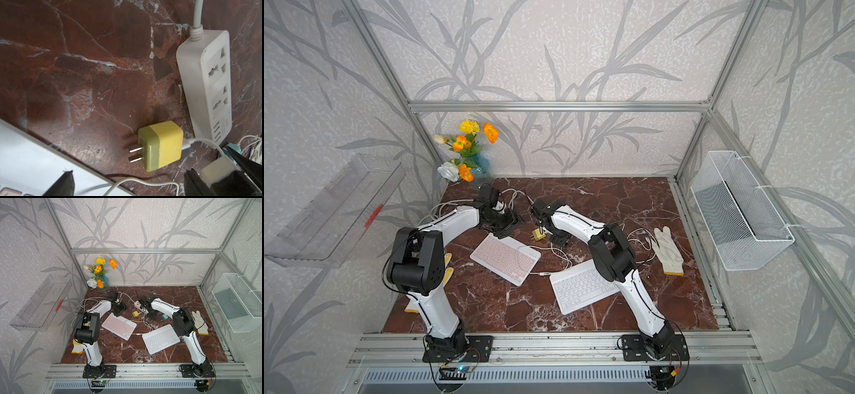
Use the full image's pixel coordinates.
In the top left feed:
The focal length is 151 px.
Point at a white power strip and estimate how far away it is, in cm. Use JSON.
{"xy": [207, 85], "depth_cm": 16.3}
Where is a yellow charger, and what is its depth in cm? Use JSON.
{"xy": [159, 146], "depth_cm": 15.5}
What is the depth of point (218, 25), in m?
0.194
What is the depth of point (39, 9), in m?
0.093
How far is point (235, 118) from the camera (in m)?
0.317
